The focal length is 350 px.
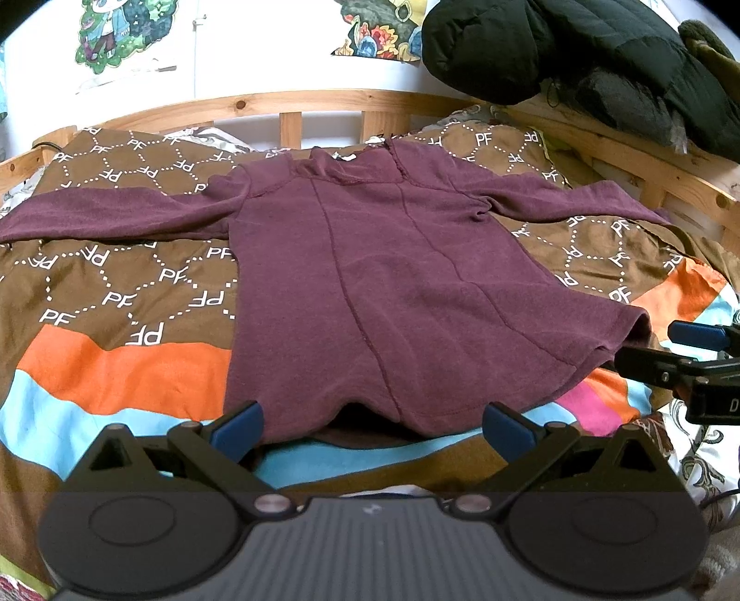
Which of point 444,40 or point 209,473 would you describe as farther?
point 444,40

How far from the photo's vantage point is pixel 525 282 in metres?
0.324

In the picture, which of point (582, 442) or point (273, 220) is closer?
point (582, 442)

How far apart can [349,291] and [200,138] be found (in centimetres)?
51.9

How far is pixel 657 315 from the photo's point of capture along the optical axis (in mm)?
304

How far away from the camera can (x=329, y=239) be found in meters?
0.417

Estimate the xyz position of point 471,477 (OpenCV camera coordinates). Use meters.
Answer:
(0.054, 0.086, 0.170)

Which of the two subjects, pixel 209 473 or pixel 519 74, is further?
pixel 519 74

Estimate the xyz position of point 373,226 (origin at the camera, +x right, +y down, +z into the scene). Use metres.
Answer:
(-0.002, -0.126, 0.444)

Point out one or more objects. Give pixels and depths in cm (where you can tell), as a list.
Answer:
- dark padded jacket [578,51]
- wooden bed rail [287,100]: 60.0 cm
- patchwork blanket [116,296]: 27.2 cm

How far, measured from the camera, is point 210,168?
49.4 cm

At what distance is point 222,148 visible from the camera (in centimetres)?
57.0

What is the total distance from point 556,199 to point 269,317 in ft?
1.546

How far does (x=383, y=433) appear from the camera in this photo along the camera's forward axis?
0.189 m

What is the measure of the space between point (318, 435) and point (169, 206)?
392 mm

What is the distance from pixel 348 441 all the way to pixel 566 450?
13.1 cm

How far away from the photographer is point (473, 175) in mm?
533

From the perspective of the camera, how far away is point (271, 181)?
47.6 cm
